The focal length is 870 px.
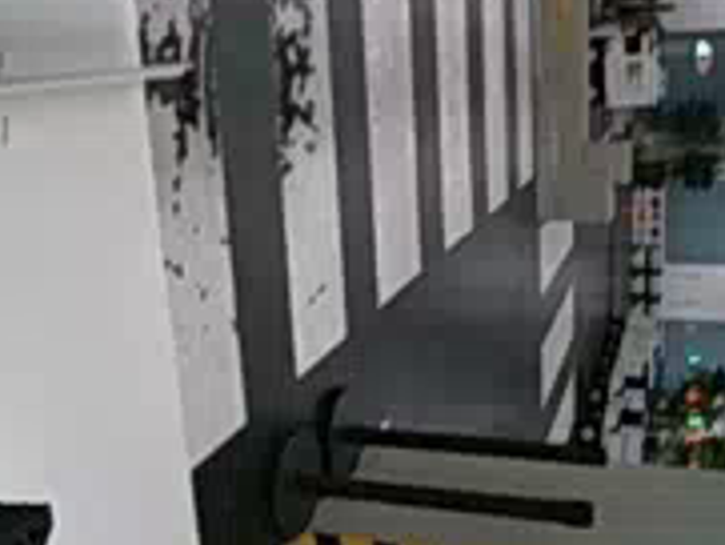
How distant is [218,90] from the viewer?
216.7 centimetres

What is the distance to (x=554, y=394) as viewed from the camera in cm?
775.6

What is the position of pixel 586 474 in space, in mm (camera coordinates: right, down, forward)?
(776, 698, 3010)

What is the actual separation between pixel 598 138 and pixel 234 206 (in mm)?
7849

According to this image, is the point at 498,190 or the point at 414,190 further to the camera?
the point at 498,190

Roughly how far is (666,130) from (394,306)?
11.867 metres

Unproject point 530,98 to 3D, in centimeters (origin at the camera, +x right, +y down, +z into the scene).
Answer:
(122.8, -127.6, 627.7)

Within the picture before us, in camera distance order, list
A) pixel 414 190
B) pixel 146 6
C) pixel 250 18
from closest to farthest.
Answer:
pixel 146 6 < pixel 250 18 < pixel 414 190

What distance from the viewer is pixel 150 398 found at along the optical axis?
642 millimetres

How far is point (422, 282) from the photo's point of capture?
12.729ft

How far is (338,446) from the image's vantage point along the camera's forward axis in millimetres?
2945

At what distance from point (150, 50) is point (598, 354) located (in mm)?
10306

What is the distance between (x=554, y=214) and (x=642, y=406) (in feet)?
13.922

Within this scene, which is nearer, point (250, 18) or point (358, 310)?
point (250, 18)

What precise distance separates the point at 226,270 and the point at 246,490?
2.029ft

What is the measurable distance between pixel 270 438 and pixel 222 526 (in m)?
0.319

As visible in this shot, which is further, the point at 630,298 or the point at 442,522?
the point at 630,298

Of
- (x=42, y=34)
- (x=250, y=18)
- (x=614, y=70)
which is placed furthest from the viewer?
(x=614, y=70)

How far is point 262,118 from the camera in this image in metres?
2.401

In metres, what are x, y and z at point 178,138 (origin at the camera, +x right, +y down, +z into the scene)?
(-0.425, -0.312, 2.012)

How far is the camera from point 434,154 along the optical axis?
156.63 inches

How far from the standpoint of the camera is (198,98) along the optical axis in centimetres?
208.9

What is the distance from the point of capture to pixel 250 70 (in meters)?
2.325
